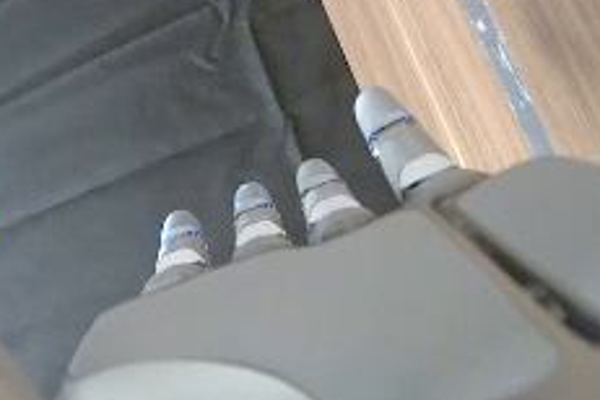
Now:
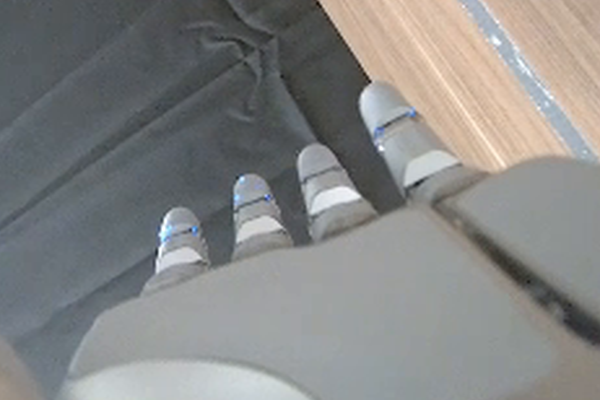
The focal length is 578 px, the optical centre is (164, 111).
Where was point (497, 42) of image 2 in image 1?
[482, 28]
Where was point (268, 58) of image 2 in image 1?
[239, 5]
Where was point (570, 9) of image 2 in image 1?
[574, 2]
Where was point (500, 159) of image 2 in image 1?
[459, 153]
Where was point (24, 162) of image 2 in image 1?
out of view
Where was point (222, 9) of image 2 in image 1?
out of view
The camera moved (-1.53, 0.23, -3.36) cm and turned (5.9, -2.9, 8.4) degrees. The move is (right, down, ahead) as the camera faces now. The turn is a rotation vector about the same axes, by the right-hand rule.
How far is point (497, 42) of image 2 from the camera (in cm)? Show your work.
Match in image 1: (482, 28)
Lens distortion: small, but non-square pixels can throw off triangulation
Estimated depth ≈ 27.8 cm
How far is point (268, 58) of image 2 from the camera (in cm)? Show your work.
Match in image 1: (239, 5)
Lens distortion: small, but non-square pixels can throw off triangulation
Estimated depth ≈ 56.8 cm
